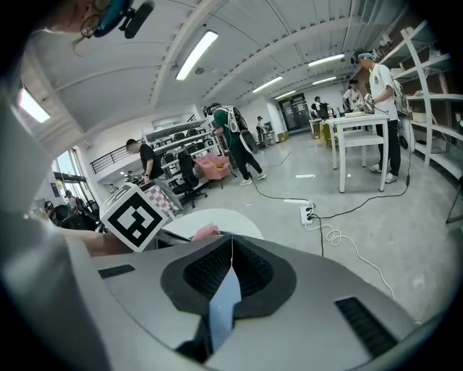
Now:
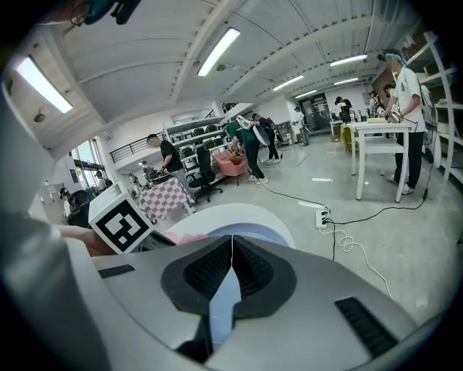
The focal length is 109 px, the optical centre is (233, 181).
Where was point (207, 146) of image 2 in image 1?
[189, 151]
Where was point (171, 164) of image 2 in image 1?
[153, 171]
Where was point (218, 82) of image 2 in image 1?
[197, 85]
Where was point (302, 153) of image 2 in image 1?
[283, 152]
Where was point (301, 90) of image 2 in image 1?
[280, 92]
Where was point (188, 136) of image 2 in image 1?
[168, 142]
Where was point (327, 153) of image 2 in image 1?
[308, 150]
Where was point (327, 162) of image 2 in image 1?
[308, 159]
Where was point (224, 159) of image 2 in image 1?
[207, 163]
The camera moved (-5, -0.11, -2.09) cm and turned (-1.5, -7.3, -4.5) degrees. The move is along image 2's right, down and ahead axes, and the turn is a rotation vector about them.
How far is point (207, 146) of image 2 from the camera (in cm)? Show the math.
Match in image 1: (189, 151)
Lens distortion: small
With the camera's turn undone = (189, 151) rotated by (1.5, 7.3, 4.5) degrees = (207, 146)
Disparity in x = 207 - 207 = 0 px, too small to triangulate
Depth by eye ≈ 288.1 cm
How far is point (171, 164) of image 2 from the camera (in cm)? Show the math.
Match in image 1: (153, 171)
Lens distortion: too large to triangulate
Depth by eye ≈ 179.6 cm
